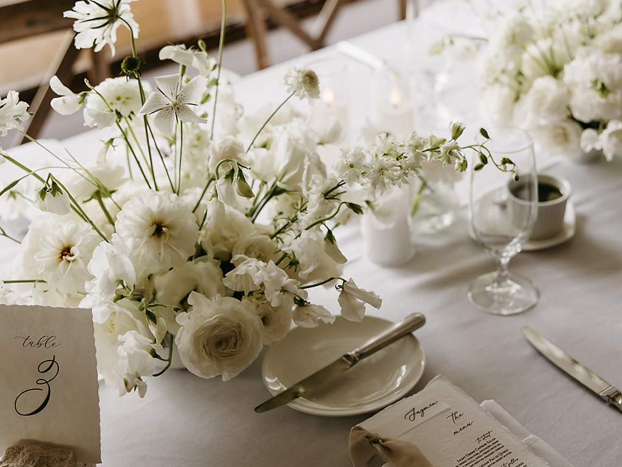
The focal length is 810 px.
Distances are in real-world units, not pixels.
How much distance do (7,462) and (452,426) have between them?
49 cm

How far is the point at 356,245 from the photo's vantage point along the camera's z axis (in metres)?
1.31

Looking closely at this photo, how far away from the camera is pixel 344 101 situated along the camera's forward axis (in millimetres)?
1377

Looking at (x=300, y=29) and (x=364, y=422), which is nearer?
(x=364, y=422)

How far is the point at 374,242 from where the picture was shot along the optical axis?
1.23 metres

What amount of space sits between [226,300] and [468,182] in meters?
0.72

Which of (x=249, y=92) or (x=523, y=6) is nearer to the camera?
(x=523, y=6)

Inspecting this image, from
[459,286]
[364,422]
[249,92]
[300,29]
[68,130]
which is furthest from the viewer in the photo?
[68,130]

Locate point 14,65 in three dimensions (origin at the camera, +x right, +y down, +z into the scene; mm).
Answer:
(-1326, -751, 3730)

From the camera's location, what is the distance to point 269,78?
6.03 feet

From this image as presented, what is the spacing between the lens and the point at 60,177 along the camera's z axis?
1.03 metres

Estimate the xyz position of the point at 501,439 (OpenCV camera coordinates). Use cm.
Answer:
(21, 23, 89)

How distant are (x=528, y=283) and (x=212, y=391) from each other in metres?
0.48

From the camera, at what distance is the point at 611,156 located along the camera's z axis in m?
1.32

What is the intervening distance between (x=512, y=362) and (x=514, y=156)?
0.27 m

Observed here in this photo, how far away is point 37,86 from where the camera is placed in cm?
337

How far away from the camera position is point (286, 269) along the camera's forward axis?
925 millimetres

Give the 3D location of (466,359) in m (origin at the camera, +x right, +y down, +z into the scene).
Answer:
(0.20, 0.17, 1.04)

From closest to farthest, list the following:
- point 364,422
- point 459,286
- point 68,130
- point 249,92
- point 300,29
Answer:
point 364,422
point 459,286
point 249,92
point 300,29
point 68,130

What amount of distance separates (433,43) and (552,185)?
500 mm

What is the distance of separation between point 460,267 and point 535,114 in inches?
11.7

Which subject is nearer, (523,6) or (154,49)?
(523,6)

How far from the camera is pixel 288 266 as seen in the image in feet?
3.01
